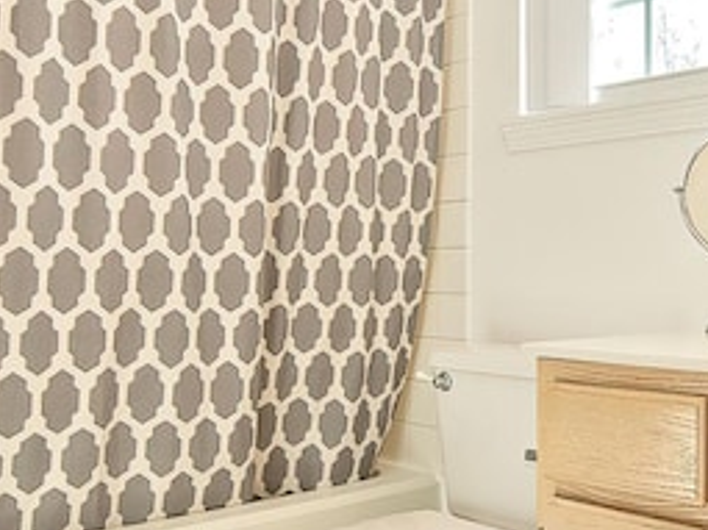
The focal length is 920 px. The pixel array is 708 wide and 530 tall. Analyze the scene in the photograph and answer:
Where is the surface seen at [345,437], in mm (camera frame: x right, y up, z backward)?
(-12, -428, -2306)

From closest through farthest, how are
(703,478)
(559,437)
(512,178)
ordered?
(703,478) → (559,437) → (512,178)

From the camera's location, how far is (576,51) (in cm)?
216

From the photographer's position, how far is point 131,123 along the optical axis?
1.98 metres

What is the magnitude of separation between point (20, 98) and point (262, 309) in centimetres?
66

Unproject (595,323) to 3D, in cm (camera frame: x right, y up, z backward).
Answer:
(55, -13, -201)

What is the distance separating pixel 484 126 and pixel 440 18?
334mm

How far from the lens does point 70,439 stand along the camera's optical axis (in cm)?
192

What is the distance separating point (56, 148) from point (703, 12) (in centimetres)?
134

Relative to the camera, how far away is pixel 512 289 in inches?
87.7

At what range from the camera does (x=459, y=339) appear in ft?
7.80

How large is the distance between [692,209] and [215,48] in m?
1.09

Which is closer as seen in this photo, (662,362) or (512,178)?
(662,362)

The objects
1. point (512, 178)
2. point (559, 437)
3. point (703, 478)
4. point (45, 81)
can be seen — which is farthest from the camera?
point (512, 178)

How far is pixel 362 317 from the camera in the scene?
2325 millimetres

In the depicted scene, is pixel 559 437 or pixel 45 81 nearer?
pixel 559 437

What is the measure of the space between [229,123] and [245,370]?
55 centimetres

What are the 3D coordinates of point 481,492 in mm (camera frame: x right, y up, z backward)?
(274, -482, -1916)

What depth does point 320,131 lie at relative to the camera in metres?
2.25

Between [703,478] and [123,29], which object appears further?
[123,29]

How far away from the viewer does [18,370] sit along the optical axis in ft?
6.12

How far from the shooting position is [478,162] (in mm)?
2357

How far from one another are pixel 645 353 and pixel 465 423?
2.49ft
